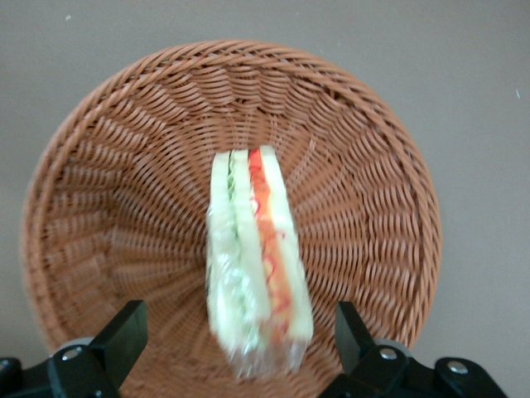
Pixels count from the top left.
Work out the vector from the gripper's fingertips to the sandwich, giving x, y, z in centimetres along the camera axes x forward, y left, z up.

(1.1, -0.6, 2.3)

